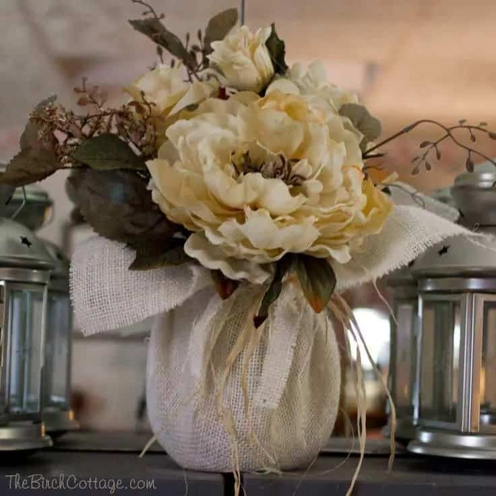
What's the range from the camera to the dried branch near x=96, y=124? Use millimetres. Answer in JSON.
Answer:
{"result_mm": 850}
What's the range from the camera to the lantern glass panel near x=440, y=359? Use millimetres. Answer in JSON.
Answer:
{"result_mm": 944}
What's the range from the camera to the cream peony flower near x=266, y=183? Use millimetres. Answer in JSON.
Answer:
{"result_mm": 770}
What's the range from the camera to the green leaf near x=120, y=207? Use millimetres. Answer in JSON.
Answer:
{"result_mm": 819}
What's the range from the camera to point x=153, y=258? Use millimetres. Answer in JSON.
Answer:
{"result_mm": 814}
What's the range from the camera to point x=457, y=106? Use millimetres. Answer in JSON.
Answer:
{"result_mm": 1118}
